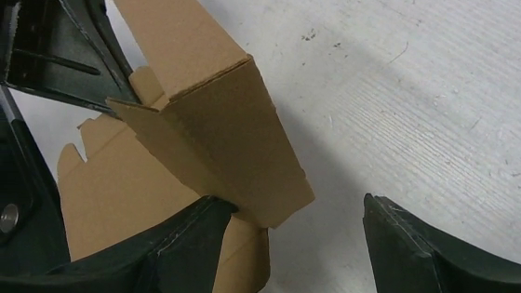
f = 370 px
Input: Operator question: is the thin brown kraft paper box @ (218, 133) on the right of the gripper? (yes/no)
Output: no
